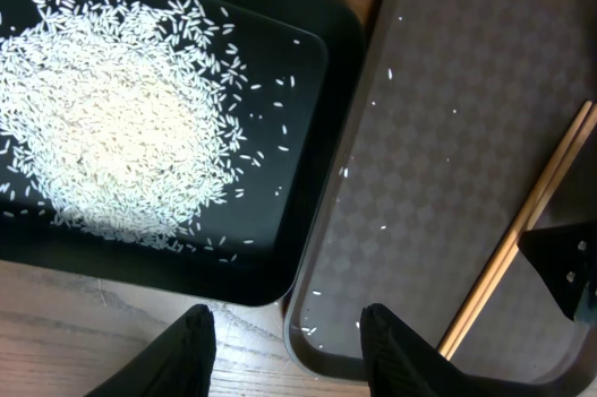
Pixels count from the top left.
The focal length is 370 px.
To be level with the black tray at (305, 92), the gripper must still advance 17.9 cm.
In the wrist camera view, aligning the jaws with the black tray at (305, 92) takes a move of 1.4 cm right and 2.5 cm up.
